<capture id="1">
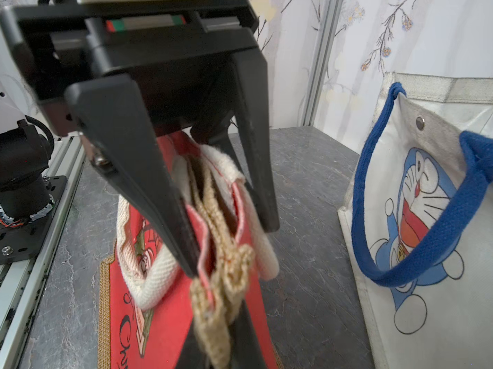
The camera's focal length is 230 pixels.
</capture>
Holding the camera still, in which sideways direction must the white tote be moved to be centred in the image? left
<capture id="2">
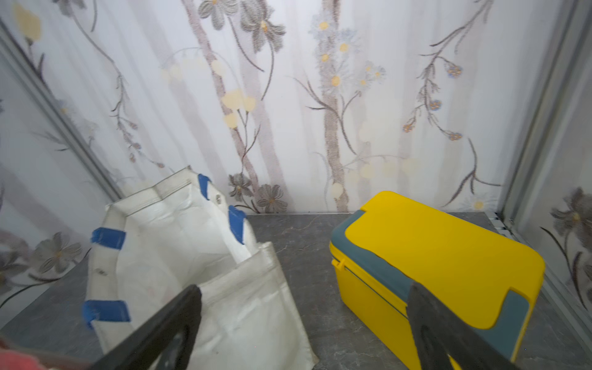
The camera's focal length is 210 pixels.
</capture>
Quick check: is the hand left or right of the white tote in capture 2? right
